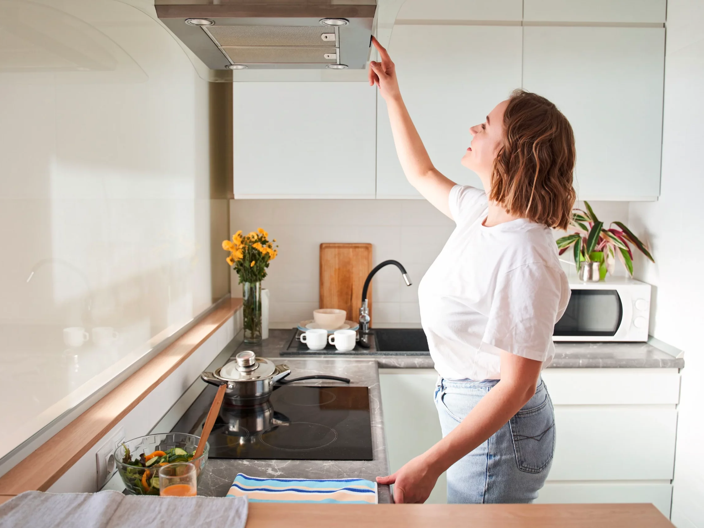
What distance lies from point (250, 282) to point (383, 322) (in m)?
0.72

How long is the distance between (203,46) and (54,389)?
73 centimetres

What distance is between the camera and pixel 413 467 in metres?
1.12

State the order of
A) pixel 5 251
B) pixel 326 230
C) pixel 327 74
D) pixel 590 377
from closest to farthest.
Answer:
pixel 5 251 < pixel 327 74 < pixel 590 377 < pixel 326 230

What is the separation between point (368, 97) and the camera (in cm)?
233

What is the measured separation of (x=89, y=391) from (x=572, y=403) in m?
1.76

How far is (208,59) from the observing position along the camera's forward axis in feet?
4.12

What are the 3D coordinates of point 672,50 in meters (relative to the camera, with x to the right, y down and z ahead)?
(1.26, -0.84, 2.27)

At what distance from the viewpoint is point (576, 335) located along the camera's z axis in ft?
7.90

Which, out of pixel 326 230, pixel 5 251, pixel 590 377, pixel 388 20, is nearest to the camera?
pixel 5 251

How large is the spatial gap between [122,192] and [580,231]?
202 centimetres

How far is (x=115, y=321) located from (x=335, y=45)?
0.82 m

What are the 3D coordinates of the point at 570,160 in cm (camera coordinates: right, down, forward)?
(47, -22, 123)

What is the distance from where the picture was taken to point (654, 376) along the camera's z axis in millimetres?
2219

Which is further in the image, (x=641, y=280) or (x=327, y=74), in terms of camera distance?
(x=641, y=280)

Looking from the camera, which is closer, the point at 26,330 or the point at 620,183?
the point at 26,330

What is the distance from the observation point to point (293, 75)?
4.47ft

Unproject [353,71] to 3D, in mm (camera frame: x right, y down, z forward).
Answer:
(3, -446, 1331)

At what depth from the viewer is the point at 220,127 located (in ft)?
8.36

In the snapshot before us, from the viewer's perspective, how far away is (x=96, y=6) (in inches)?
47.8

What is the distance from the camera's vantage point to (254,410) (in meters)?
1.70

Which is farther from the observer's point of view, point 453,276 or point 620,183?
point 620,183

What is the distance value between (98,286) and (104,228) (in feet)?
0.44
